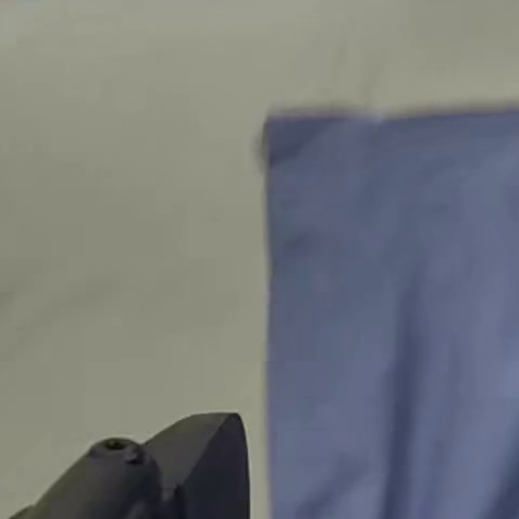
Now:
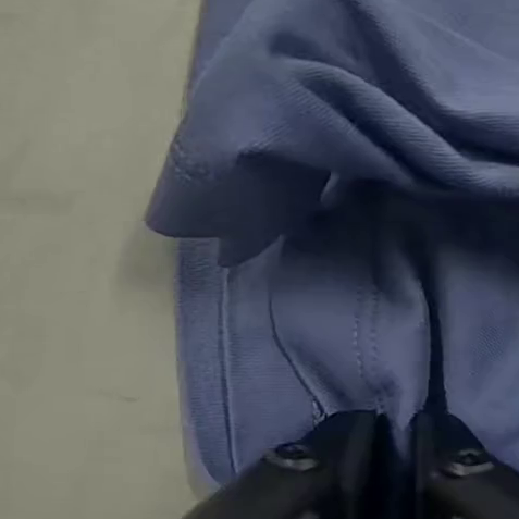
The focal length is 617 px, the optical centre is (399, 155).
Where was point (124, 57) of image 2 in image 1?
[246, 216]
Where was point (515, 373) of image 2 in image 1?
[402, 287]
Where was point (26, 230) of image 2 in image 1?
[224, 268]
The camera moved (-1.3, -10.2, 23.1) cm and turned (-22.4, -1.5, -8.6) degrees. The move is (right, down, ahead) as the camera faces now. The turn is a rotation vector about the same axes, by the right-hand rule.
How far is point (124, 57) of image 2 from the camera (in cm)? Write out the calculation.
Same point in image 1: (246, 216)
Lens distortion: too large to triangulate
Depth by eye ≈ 14.7 cm
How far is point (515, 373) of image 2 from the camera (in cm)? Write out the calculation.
Same point in image 1: (402, 287)
Lens distortion: too large to triangulate
Depth by eye ≈ 11.1 cm
